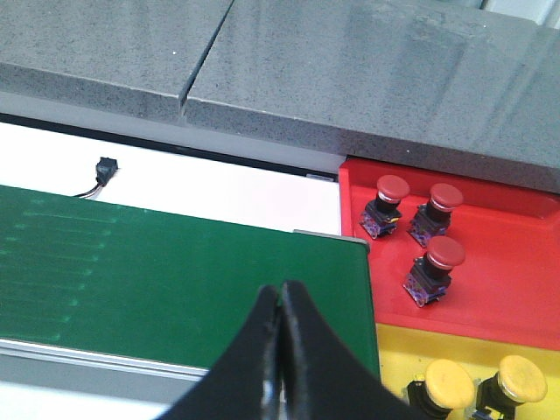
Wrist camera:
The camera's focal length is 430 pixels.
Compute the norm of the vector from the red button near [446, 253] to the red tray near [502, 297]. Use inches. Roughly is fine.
5 in

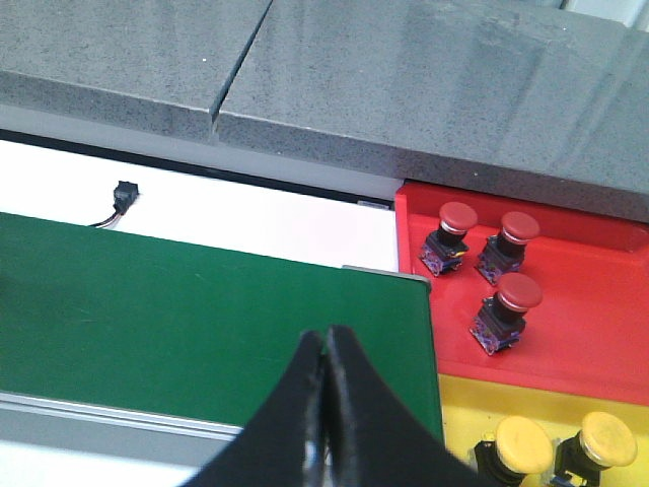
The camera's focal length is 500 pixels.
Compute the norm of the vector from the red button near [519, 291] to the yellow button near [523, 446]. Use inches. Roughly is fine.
5 in

